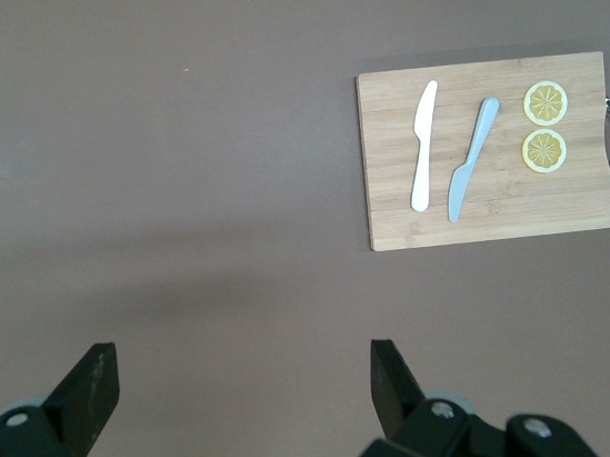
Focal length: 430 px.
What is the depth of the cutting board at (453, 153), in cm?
57.7
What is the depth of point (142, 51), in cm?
57.7
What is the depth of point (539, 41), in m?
0.57
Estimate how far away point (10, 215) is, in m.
0.59
